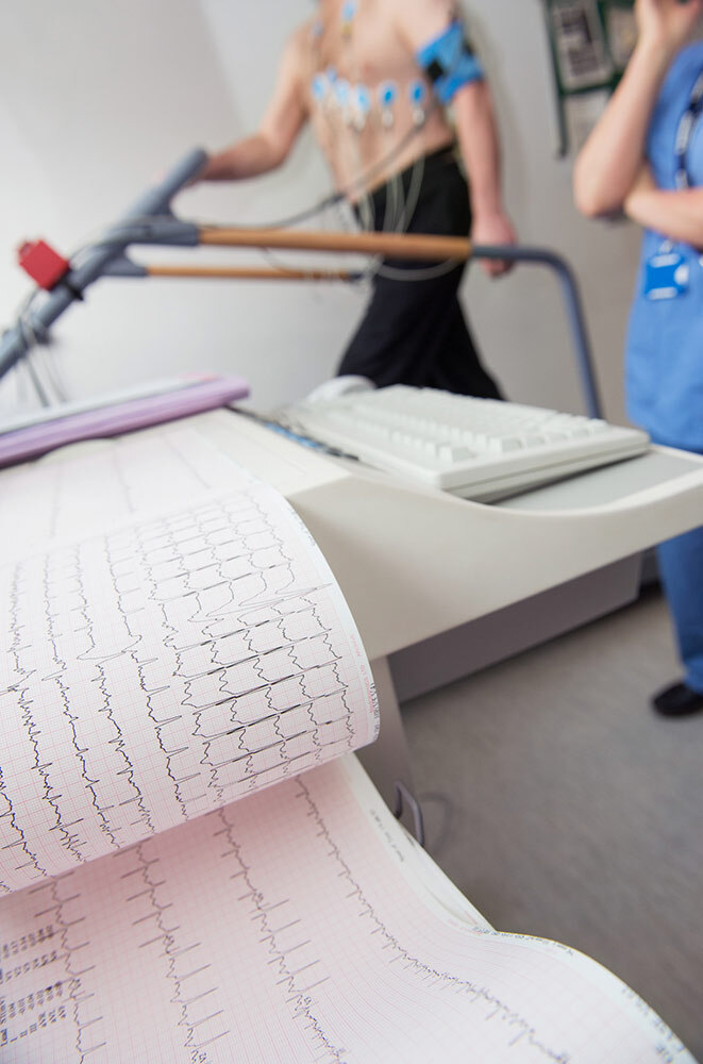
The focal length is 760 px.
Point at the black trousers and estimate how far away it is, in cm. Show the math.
Position in the image: (422, 303)
Edges: (416, 384), (435, 152)
Apparent size = sqrt((435 - 416)^2 + (384 - 152)^2) = 233 px
True size: about 54.3 cm
Depth = focal length * true size / apparent size = 760 * 54.3 / 233 = 177.1 cm
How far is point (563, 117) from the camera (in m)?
1.915
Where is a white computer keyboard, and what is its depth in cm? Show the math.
Position in the image: (461, 438)
Edges: (279, 419), (642, 451)
Apparent size = sqrt((642 - 279)^2 + (451 - 419)^2) = 364 px
True size: about 38.3 cm
Depth = focal length * true size / apparent size = 760 * 38.3 / 364 = 80.0 cm
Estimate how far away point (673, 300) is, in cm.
109.7
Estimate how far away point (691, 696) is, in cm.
131.6
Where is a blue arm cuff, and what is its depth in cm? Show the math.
Position in the image: (449, 62)
Edges: (448, 27), (450, 101)
Apparent size = sqrt((450 - 448)^2 + (101 - 27)^2) = 74 px
True size: about 16.0 cm
Depth = focal length * true size / apparent size = 760 * 16.0 / 74 = 164.3 cm
